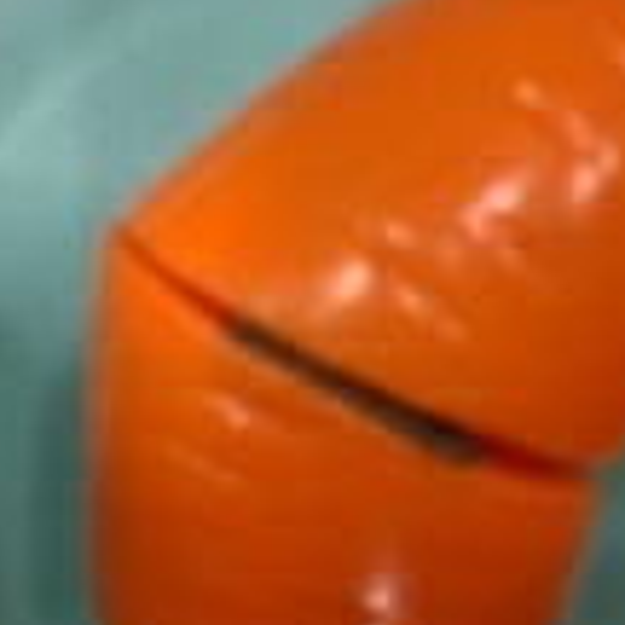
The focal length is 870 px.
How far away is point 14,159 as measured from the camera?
0.079 metres

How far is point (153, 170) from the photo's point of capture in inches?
3.12

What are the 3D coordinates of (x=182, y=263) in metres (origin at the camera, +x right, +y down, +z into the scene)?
(-0.007, -0.003, 0.047)

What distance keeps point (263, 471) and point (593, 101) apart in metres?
0.026

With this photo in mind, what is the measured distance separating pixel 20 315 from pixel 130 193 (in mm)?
15

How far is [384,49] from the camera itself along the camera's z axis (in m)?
0.049

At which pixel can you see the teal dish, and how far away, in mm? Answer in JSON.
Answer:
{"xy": [60, 89], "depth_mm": 78}

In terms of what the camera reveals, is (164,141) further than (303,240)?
Yes

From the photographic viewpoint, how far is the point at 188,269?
4.7 cm

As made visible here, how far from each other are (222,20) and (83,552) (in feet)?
0.165

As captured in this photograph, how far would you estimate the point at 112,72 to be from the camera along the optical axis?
0.078 m

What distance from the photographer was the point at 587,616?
8.6 cm

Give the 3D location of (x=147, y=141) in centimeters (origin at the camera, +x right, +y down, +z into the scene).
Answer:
(-1.4, -1.5, 7.9)

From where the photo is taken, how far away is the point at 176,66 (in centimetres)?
7.8

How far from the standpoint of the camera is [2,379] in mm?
81

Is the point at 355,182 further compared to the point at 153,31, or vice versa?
the point at 153,31

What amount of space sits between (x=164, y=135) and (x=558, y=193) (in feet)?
0.144

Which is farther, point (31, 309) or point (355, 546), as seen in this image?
point (31, 309)
